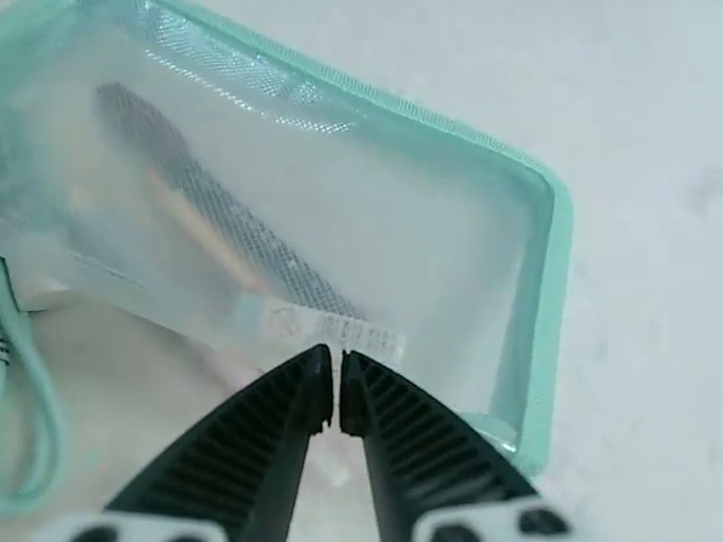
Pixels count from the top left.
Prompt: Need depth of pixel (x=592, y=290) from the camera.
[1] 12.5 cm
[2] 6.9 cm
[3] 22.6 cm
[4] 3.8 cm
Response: [3]

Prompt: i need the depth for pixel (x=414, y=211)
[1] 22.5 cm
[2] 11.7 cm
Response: [1]

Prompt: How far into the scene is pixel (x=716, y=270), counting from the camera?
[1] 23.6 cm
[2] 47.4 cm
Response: [1]

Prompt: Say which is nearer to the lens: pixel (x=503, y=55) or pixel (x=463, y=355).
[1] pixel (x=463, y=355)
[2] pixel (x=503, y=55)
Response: [1]

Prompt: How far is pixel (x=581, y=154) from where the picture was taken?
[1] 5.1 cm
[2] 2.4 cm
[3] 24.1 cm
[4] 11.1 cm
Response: [3]

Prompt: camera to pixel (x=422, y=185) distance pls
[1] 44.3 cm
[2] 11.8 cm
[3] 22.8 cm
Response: [3]

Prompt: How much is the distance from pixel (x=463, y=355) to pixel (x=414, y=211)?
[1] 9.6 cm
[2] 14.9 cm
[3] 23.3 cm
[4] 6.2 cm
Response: [4]

